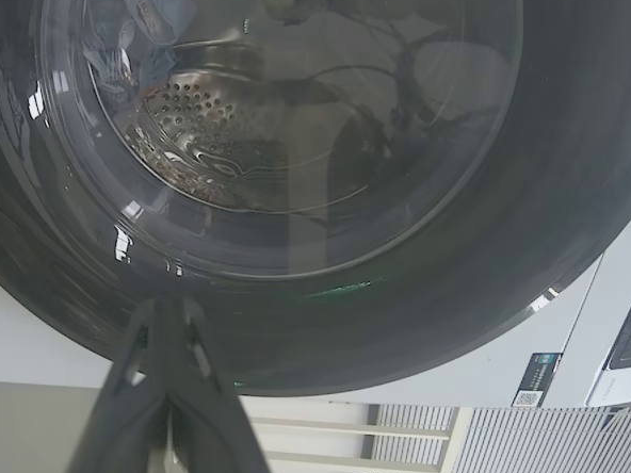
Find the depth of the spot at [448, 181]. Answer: Somewhere near 357mm.
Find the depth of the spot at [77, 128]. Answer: Somewhere near 332mm.
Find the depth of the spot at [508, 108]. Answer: Somewhere near 328mm.
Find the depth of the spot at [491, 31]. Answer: Somewhere near 315mm.
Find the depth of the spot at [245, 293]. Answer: Somewhere near 388mm.
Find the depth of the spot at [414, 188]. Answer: Somewhere near 364mm.
